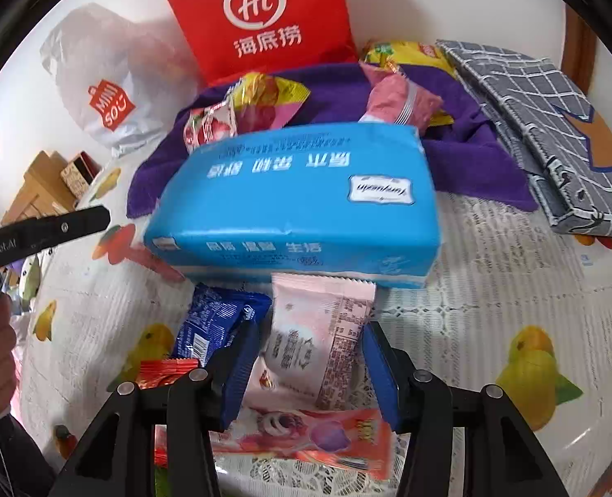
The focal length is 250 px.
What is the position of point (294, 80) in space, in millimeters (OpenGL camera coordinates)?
(-17, 231, -292)

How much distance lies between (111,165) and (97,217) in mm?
359

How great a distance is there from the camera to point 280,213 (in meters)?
0.11

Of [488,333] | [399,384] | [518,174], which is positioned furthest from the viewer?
[518,174]

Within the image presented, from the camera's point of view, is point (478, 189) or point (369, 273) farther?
point (478, 189)

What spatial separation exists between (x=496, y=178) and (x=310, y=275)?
0.493 feet

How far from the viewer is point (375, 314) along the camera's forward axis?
13.0 centimetres

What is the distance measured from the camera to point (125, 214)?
24.5cm

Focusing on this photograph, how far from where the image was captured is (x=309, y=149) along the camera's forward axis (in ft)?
0.40

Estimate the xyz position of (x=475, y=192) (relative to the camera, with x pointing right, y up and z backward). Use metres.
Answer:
(0.125, 0.044, -0.153)

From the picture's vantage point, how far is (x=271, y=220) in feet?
0.35

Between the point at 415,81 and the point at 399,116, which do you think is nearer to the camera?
the point at 399,116

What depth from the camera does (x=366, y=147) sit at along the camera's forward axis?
11.5cm

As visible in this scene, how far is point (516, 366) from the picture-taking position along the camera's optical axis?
92 mm

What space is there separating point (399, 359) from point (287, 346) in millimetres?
53

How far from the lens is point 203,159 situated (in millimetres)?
143

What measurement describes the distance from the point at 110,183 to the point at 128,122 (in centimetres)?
10.9

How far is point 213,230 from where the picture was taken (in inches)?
4.39

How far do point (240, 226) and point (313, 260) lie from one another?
36 mm

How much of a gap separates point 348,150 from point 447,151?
0.08m

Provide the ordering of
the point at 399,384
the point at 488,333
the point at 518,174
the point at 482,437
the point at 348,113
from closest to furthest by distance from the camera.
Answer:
the point at 482,437, the point at 399,384, the point at 488,333, the point at 518,174, the point at 348,113

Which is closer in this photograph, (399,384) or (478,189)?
(399,384)

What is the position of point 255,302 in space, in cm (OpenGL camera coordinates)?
(-2.6, -2.8, -12.8)
